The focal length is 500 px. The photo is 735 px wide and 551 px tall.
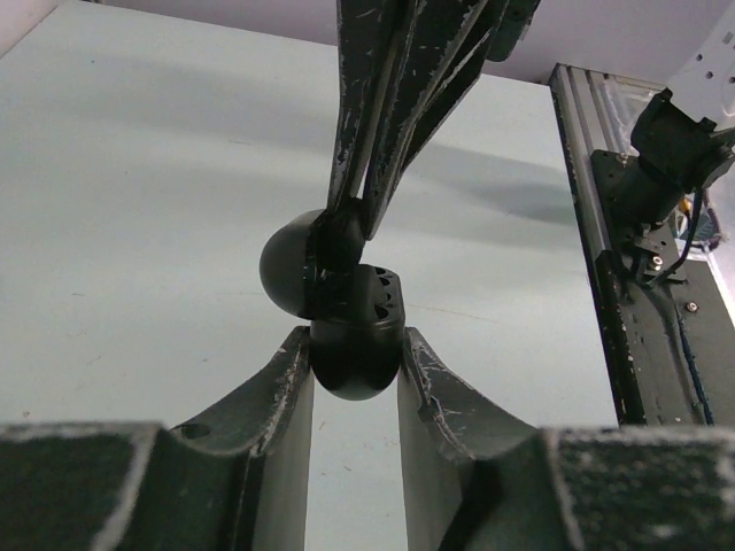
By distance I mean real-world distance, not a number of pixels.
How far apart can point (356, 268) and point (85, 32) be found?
71.6 centimetres

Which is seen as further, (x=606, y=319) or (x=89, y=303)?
(x=606, y=319)

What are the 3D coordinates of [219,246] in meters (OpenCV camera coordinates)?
(-0.139, -0.028, 0.466)

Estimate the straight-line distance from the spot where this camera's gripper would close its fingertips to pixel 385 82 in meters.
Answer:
0.074

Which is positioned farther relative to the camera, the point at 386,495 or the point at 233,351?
the point at 233,351

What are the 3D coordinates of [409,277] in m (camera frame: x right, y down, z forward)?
(0.040, 0.002, 0.475)

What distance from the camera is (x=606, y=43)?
73.2 cm

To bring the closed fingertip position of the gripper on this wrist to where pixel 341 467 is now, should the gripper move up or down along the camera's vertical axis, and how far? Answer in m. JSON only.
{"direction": "down", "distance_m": 0.121}

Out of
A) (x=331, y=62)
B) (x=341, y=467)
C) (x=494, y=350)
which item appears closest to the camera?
(x=341, y=467)

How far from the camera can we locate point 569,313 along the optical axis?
1.557ft

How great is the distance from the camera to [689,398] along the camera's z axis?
430 millimetres

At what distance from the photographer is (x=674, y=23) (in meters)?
0.702

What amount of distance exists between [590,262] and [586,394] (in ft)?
0.540

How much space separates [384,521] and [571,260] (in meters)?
0.328

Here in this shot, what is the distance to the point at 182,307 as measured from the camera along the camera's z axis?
0.422 metres

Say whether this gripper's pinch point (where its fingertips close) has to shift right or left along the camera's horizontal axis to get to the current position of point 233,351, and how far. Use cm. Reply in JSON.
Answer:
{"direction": "left", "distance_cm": 10.8}

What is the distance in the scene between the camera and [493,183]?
57.5cm

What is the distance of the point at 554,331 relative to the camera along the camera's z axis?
1.507ft

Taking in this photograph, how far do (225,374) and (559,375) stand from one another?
0.283m

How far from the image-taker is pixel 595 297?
500 mm

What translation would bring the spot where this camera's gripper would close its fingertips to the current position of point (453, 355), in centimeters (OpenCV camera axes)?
(7.6, 5.0, 28.0)

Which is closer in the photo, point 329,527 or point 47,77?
point 329,527

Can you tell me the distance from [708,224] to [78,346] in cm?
66.0

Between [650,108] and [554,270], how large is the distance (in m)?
0.180

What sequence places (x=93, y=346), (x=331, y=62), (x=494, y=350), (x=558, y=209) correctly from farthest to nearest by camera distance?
(x=331, y=62), (x=558, y=209), (x=494, y=350), (x=93, y=346)

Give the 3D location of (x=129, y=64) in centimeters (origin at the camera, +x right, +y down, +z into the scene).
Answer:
(-30.2, -26.7, 62.1)

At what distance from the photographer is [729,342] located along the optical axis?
0.470 metres
